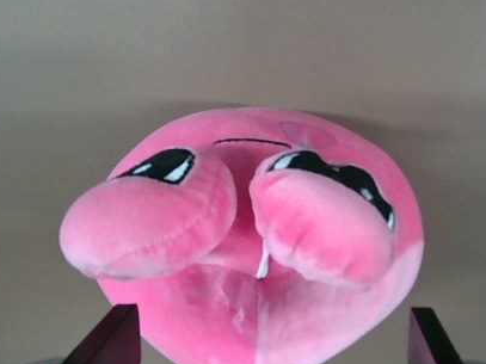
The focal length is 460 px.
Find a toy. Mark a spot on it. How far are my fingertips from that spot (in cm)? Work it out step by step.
Where the fingertips would meet: at (279, 319), depth ≈ 16.4 cm
Toy: at (239, 259), depth ≈ 17.9 cm
Ahead = object depth - fingertip depth = 17.9 - 16.4 = 1.5 cm
Right of the fingertips ≈ -1.7 cm
Down from the fingertips ≈ -1.8 cm
Straight-line distance = √(ahead² + right² + down²) = √(1.5² + (-1.7)² + (-1.8)²) = 2.9 cm
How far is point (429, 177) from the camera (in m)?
0.321
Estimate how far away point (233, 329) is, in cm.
18.9
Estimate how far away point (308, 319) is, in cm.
19.4
